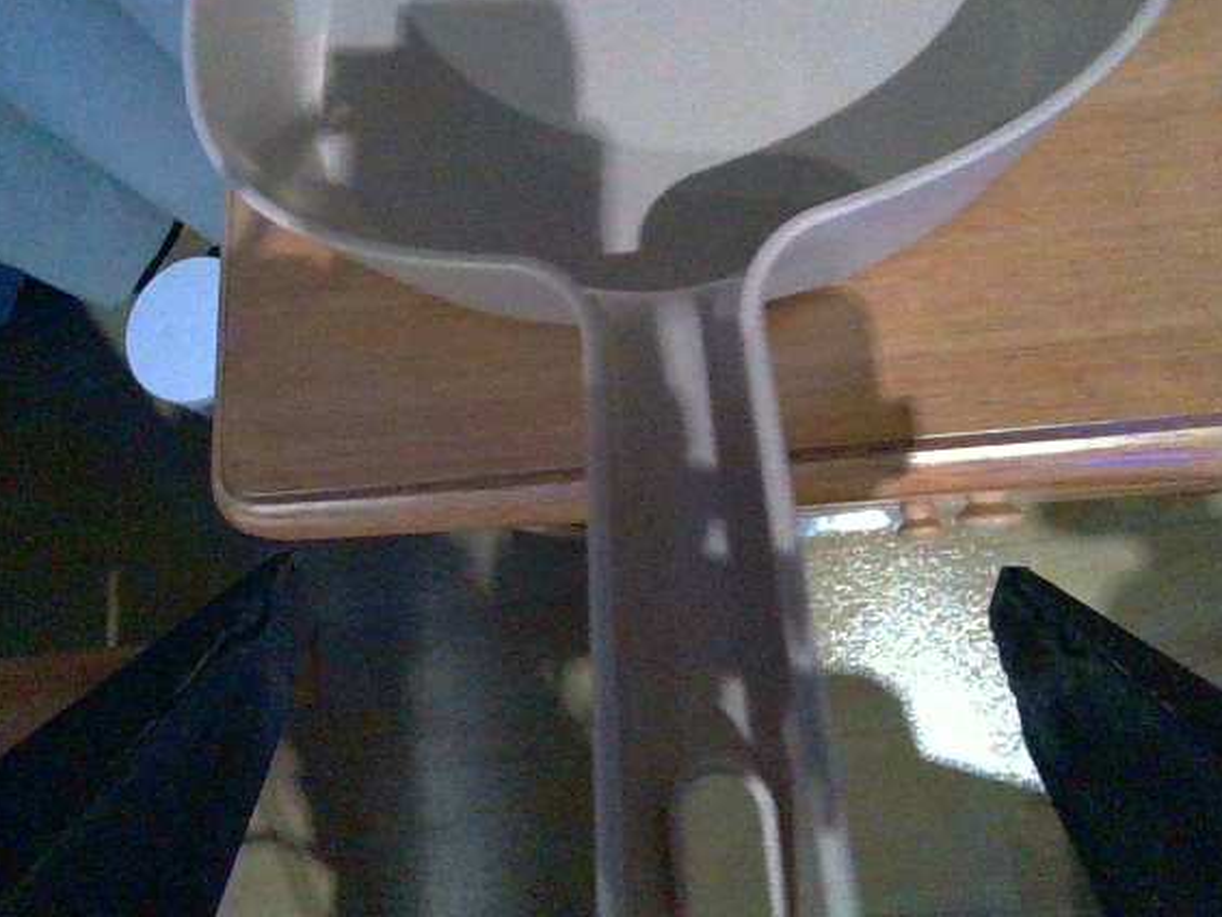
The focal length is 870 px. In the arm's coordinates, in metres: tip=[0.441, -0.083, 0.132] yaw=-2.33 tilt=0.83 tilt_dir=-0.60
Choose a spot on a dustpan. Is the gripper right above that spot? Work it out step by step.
Dustpan: pixel (636, 55)
Where the gripper would land: (657, 607)
Offset right in the picture ~ -0.007 m
Offset up in the picture ~ 0.149 m
Picture right, in the arm's axes = (cos(yaw), sin(yaw)) = (cos(-2.33), sin(-2.33)) = (-0.688, -0.725)
Picture up, in the arm's axes = (-sin(yaw), cos(yaw)) = (0.725, -0.688)
Move = offset right * picture right + offset up * picture up = -0.007 * (-0.688, -0.725) + 0.149 * (0.725, -0.688) = (0.113, -0.097) m
New position = tip + move = (0.441, -0.083) + (0.113, -0.097) = (0.554, -0.180) m
Length of the move = sqrt(0.113**2 + (-0.097)**2) = 0.149 m
Lined up (within 0.02 m)? 0.149 >= 0.02, so no
